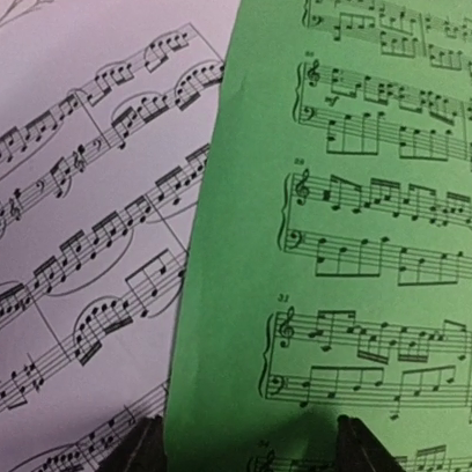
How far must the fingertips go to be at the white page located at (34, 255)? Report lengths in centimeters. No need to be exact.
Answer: 8 cm.
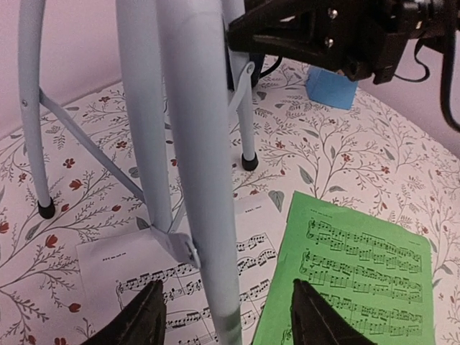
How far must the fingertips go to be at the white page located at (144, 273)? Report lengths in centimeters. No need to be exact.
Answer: 13 cm.
